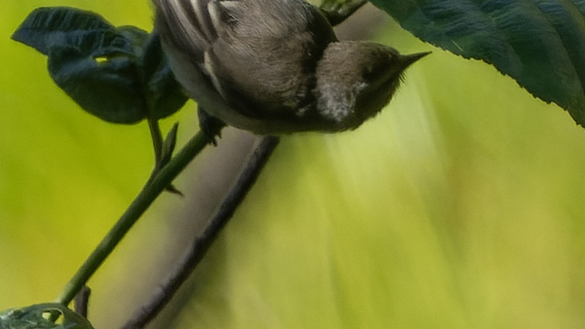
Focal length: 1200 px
Measure the straight-line distance from the leaf with hole at (x=102, y=64) to the bird at (x=243, y=32). 8.1cm
Let me know the depth of the bird at (x=243, y=32). 40.0cm
Tell me the distance from the camera to the leaf with hole at (x=102, y=64). 32.8cm
Is the gap between the camera and point (x=390, y=212) smaller than 80cm? yes
how far is it point (x=485, y=125) to point (x=567, y=169) 3.6cm
From this vantage point, how far off is point (x=437, y=185)? 47.0cm
